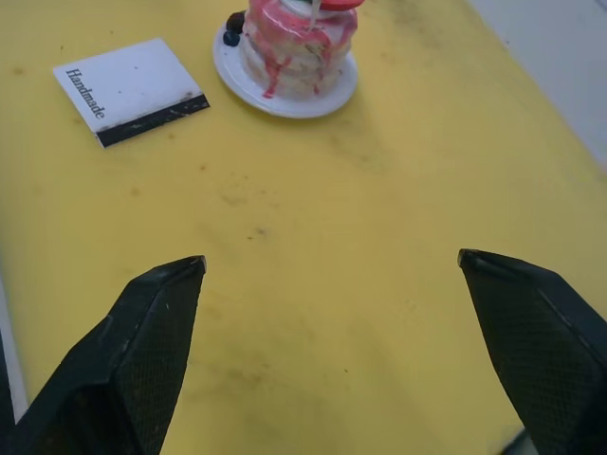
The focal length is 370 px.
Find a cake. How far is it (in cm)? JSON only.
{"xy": [294, 46], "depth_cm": 24.8}
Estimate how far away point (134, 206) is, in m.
0.239
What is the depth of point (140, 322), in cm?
6.6
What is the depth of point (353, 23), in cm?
25.6
